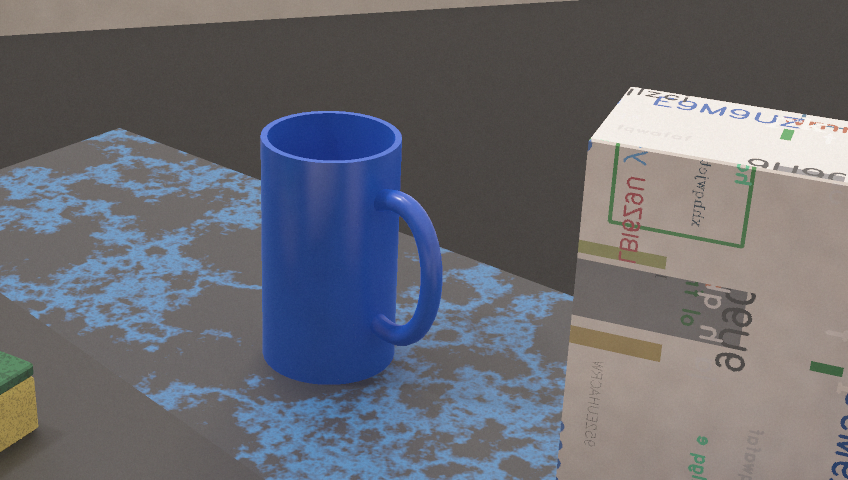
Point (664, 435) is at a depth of 508 millimetres.
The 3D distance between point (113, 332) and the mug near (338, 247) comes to 142 millimetres.
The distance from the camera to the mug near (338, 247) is 653 millimetres.
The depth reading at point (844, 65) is 3711 millimetres.
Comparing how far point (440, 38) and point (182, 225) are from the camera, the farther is point (440, 38).
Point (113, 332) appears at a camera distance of 721 millimetres.
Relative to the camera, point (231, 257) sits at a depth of 802 millimetres.
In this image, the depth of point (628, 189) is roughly 476 millimetres.
